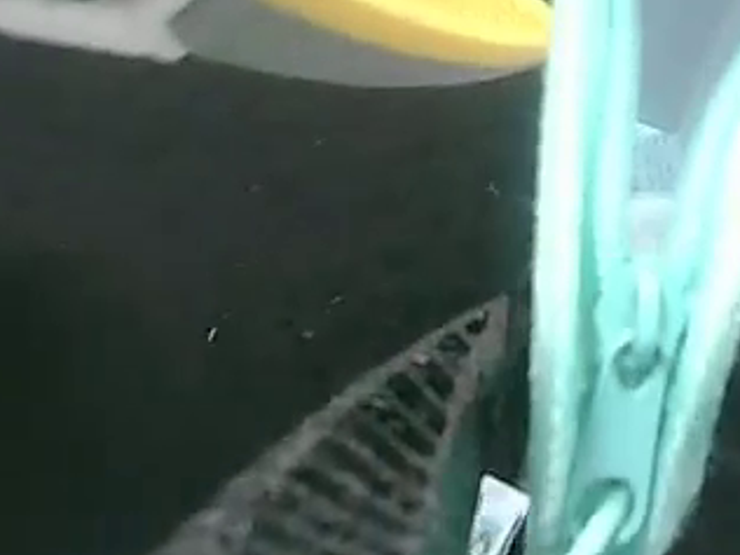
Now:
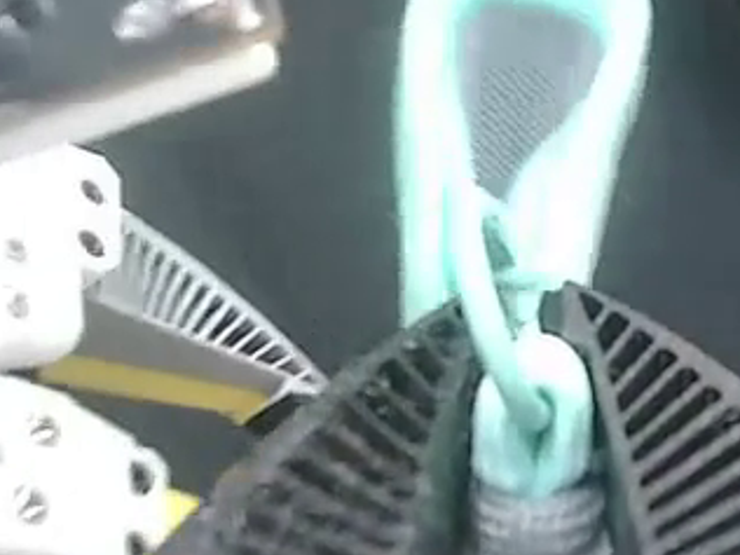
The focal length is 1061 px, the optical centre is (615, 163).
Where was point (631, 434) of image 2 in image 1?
on the gripper
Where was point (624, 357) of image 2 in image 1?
on the gripper
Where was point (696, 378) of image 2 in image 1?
on the gripper
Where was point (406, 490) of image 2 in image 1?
on the gripper
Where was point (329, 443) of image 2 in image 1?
on the gripper
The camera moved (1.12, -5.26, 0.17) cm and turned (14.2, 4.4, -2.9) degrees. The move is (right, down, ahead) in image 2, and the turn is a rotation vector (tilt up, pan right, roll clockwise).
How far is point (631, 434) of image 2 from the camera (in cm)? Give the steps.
Match in image 1: it moves with the camera, so can't triangulate
Depth by eye ≈ 10.5 cm
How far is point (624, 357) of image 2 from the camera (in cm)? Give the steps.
Match in image 1: it moves with the camera, so can't triangulate
Depth by eye ≈ 11.5 cm
